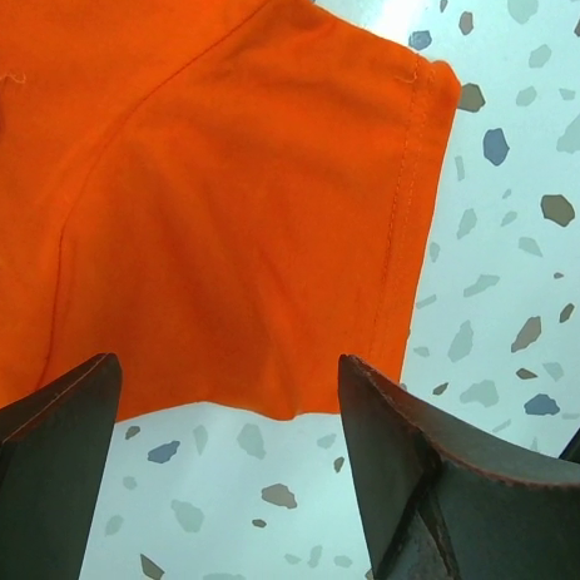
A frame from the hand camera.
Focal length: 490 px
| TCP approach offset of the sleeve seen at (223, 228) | 66 mm |
